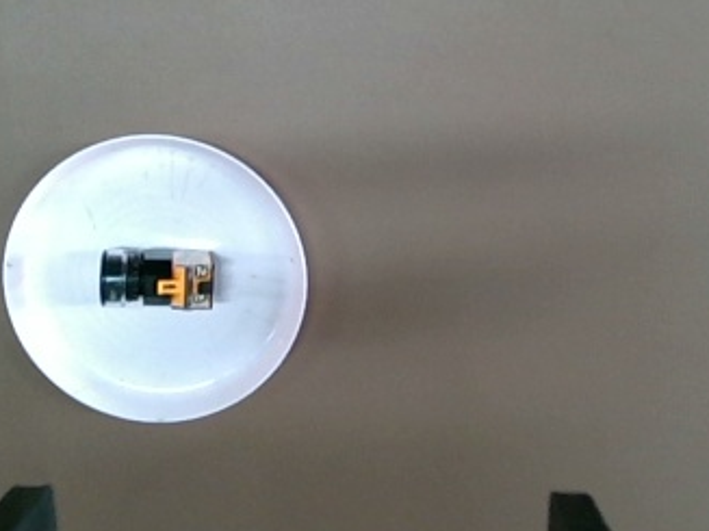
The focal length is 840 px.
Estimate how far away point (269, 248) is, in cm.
53.2
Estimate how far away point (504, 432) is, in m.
0.575
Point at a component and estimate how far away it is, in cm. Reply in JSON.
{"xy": [165, 278], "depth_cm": 49.8}
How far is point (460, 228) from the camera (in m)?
0.544
